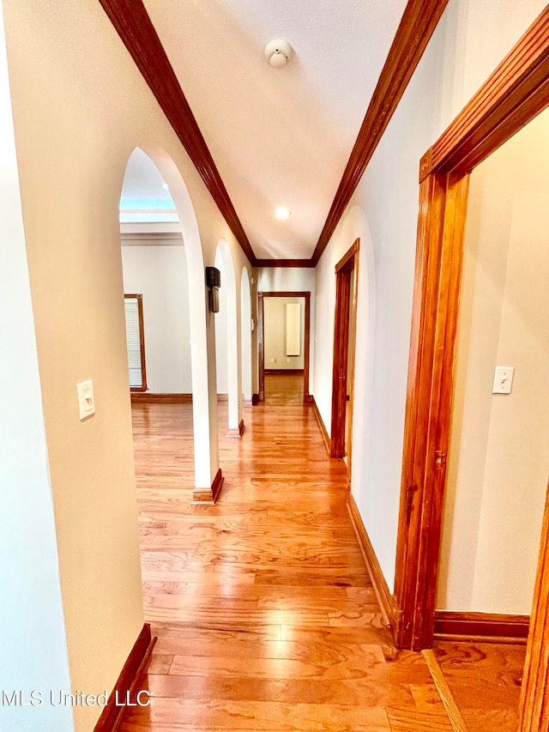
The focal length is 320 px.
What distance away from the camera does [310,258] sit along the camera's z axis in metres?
5.33

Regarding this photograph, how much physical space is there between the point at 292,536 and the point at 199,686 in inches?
38.5

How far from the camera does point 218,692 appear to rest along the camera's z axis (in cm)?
124

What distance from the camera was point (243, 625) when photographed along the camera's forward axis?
1.52 metres

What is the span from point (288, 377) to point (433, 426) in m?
7.31

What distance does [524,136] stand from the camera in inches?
45.8

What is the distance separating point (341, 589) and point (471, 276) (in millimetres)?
1677

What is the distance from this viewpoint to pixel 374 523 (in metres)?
1.83

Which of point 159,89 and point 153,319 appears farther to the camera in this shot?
point 153,319

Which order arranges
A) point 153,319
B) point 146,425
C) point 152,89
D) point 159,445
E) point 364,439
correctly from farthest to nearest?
point 153,319 → point 146,425 → point 159,445 → point 364,439 → point 152,89

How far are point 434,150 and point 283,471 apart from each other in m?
2.67

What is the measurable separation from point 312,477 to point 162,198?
3.95 m

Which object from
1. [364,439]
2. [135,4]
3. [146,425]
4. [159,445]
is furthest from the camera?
[146,425]

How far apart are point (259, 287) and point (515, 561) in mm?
4983

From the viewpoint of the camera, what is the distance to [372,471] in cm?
187

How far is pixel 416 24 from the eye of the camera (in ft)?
3.62

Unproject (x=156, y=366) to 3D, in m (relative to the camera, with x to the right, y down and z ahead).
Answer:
(-2.03, 0.00, 5.47)

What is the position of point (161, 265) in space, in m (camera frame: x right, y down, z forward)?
(-1.87, -1.67, 5.27)

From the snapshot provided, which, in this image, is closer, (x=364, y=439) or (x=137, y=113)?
(x=137, y=113)

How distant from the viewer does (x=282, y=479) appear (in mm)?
2898

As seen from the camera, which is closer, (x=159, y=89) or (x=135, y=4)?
(x=135, y=4)

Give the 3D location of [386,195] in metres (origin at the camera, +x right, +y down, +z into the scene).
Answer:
(0.57, -0.88, 1.63)

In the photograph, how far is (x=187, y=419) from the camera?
4.68 meters
